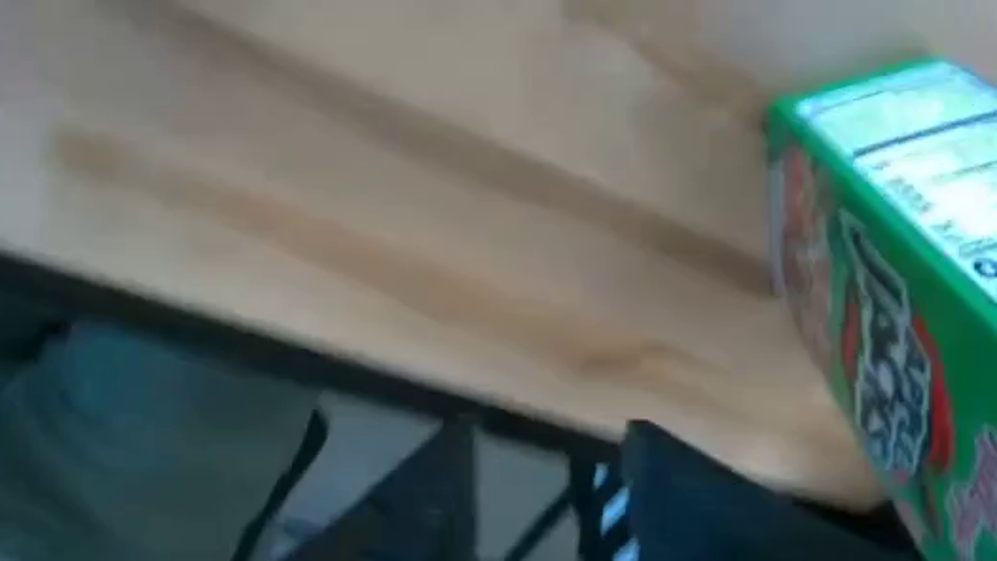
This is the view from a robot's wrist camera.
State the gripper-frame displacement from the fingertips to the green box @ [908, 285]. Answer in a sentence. Relative to the gripper's fingertips, the green box @ [908, 285] is positioned 66mm right, 25mm up and 16mm forward.
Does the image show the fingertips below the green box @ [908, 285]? Yes.
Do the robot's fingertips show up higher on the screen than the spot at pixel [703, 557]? Yes.
